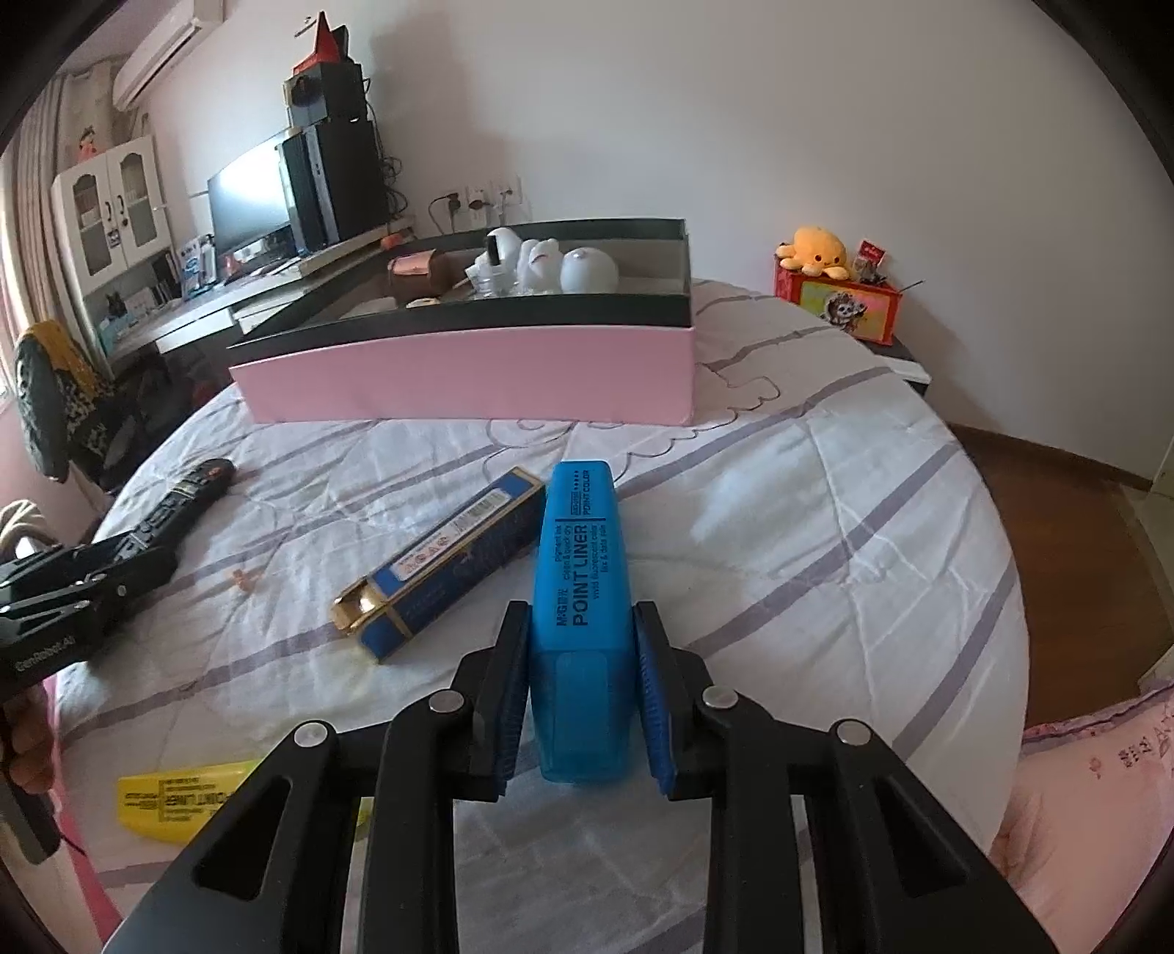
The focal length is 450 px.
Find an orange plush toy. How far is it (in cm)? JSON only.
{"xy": [817, 253], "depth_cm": 85.4}
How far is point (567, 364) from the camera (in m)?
0.183
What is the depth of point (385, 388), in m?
0.209
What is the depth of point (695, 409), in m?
0.198
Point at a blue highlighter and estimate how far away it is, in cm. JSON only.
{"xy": [580, 621], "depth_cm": 10.3}
